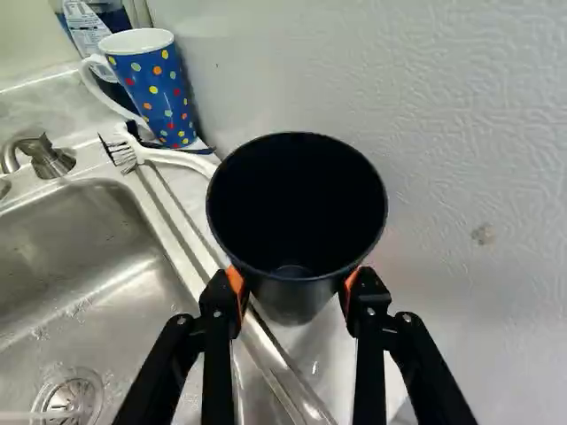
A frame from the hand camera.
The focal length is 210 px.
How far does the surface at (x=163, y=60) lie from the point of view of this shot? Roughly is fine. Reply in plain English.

Looks like 26 centimetres.

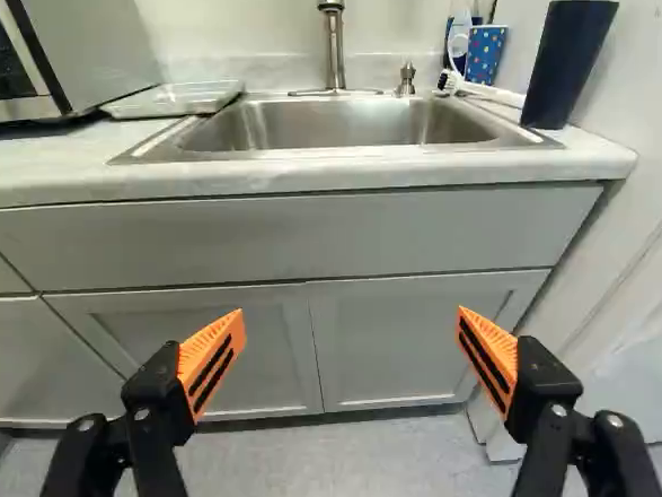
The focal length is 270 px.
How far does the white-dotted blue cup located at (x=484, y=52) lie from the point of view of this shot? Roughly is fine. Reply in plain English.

Looks like 62 centimetres.

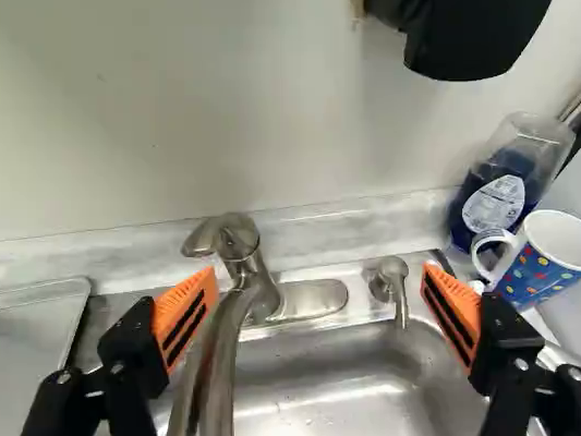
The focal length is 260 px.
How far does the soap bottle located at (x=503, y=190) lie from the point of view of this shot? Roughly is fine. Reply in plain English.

Looks like 30 centimetres.

